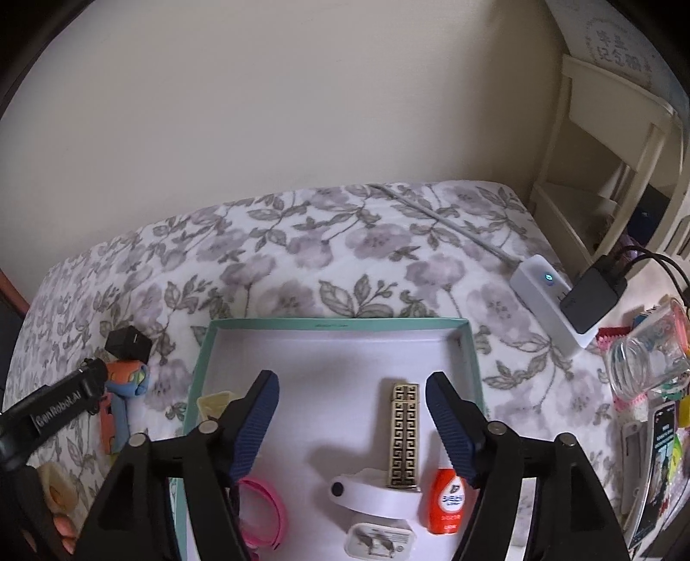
### the depth at the white power strip at pixel (539, 285)? Reply in plain English.
0.222 metres or so.

### Find the depth of the spot at pixel (261, 259). Reply in plain English.
Looks like 0.304 metres.

### For my depth test, please say which of the cream hair clip at pixel (214, 401) and the teal box at pixel (337, 323) is the farther object. Reply in plain English.
The teal box lies farther out.

### Does the pink watch at pixel (263, 518) appear deeper in the image than the white strap at pixel (375, 496)?
Yes.

### Is the spot at pixel (362, 255) or the red bottle at pixel (446, 501) the nearer one? Reply in plain English.
Closer: the red bottle at pixel (446, 501)

### What is the range offset of the spot at pixel (440, 256) behind the spot at pixel (419, 525)? Reply in plain English.
By about 0.145 metres.

### Quick one: depth of the gold patterned bar at pixel (406, 436)? Reply in plain English.
Maybe 0.166 metres.

### How far does the spot at pixel (215, 105) lie from the point of view of this shot? Reply in plain English.
Maybe 0.271 metres.

